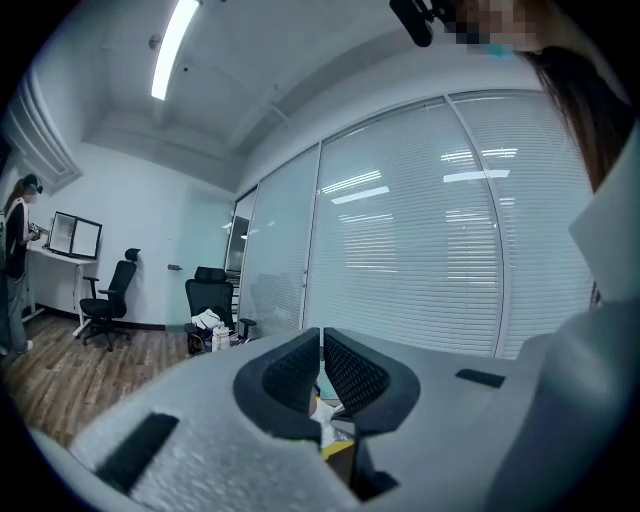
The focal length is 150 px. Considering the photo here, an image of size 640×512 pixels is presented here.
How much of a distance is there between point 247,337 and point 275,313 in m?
0.52

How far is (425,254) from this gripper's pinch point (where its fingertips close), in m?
0.72

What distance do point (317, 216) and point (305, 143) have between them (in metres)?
1.02

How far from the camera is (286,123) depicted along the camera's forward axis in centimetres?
180.9

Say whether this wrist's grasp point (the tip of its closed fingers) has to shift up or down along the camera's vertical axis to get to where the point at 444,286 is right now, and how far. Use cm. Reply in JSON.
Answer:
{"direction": "down", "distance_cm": 9.1}

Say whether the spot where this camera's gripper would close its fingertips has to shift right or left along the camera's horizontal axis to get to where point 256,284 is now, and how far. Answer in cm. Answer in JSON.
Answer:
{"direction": "left", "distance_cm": 66.8}

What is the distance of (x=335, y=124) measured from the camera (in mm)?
1210

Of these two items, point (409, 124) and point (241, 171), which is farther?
point (241, 171)

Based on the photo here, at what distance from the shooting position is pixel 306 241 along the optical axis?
111.7 centimetres

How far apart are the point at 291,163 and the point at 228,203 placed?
1690 millimetres

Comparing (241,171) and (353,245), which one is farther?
(241,171)

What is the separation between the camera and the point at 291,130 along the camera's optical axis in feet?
5.80

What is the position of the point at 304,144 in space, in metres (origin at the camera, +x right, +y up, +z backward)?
(-0.176, 1.227, -1.460)

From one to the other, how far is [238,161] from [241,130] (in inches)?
26.35

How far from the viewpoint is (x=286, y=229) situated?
1.31m

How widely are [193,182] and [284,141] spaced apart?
1.69 m

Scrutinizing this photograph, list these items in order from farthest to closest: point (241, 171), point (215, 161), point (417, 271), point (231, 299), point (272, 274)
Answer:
point (241, 171) → point (215, 161) → point (231, 299) → point (272, 274) → point (417, 271)

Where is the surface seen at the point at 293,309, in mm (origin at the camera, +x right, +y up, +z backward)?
(-201, -415, -1088)

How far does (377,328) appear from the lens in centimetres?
71.1

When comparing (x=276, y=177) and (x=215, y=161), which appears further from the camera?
(x=215, y=161)

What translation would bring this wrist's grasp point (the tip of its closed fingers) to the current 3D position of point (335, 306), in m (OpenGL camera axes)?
(0.085, -0.264, -0.777)

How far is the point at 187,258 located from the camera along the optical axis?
192.9 centimetres

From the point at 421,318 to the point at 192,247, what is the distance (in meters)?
2.91

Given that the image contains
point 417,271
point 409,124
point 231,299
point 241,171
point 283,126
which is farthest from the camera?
point 241,171

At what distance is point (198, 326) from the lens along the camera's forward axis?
1.01m

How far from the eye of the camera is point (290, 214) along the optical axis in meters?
1.32

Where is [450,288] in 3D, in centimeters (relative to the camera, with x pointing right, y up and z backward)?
(57.8, -15.2, -54.0)
